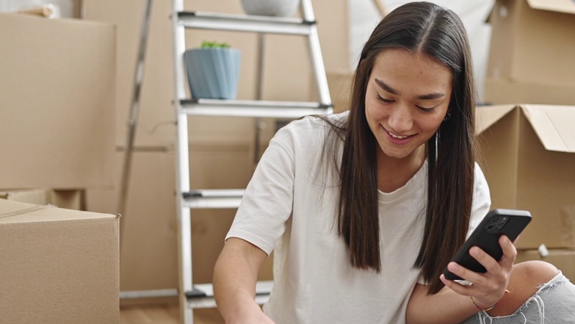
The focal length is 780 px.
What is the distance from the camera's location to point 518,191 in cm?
175

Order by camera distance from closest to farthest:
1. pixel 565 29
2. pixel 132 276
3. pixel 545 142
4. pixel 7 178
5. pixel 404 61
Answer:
1. pixel 404 61
2. pixel 545 142
3. pixel 7 178
4. pixel 565 29
5. pixel 132 276

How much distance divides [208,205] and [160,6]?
109 cm

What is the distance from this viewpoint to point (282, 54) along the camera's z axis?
9.70ft

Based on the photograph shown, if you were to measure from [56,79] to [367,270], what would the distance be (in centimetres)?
107

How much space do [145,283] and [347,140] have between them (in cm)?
175

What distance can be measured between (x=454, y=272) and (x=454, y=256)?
0.08ft

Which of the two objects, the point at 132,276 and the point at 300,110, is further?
the point at 132,276

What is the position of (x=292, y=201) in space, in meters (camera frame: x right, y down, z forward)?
(0.01, 0.06, 1.21)

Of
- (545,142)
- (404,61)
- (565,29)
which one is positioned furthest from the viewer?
(565,29)

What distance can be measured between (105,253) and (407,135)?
0.45 meters

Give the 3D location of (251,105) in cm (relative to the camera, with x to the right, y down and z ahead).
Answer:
(-9, -14, 200)

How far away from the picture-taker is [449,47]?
1.11 meters

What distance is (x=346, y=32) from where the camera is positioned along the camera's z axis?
2994mm

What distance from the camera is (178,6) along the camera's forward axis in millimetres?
2063

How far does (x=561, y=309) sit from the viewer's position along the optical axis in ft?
3.61

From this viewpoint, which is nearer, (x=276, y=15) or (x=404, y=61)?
(x=404, y=61)

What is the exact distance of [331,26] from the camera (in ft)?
9.78

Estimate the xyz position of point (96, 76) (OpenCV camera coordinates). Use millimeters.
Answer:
(-471, -212, 2004)

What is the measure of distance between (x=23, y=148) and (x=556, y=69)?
1530 mm

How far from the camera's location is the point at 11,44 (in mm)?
1882

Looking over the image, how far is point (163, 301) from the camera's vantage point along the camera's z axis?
2.80 meters

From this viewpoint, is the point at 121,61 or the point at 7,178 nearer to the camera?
the point at 7,178
